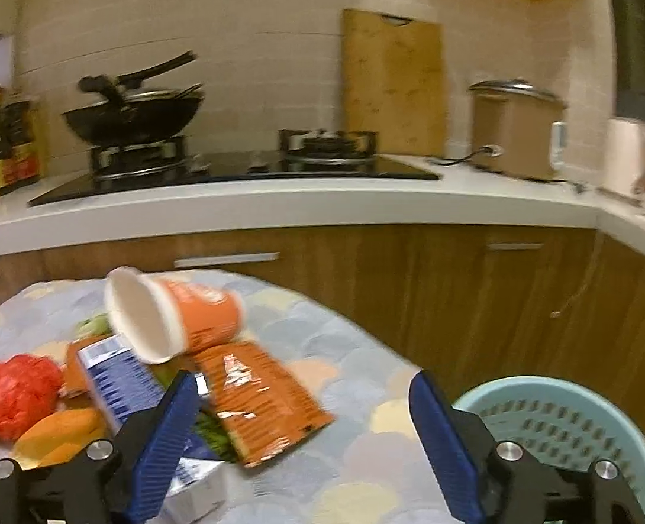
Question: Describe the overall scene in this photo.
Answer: A two-fingered gripper with blue pads is over a table with a patterned cloth in a kitchen. A pile of items, including an orange and white cup, a shiny orange packet and a blue and white box, sits on the left, with a pale blue perforated basket on the right. Behind them are wooden cabinets and a white counter with a gas stove, a wok and a wooden board.

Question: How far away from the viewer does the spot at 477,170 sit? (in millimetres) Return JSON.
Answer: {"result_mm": 800}

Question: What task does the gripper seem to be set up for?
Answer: It seems to be clearing the pile of items from the table, probably into the basket.

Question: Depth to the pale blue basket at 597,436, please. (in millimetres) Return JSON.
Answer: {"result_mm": 311}

